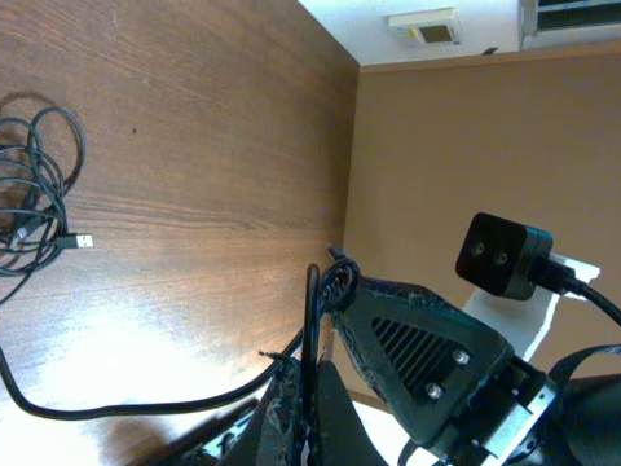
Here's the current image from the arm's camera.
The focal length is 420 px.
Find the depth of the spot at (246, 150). 0.672 meters
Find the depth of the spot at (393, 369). 0.198 meters
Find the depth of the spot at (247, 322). 0.727 meters
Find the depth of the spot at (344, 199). 1.051 meters
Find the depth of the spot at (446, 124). 0.961 meters
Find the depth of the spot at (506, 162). 0.897 meters
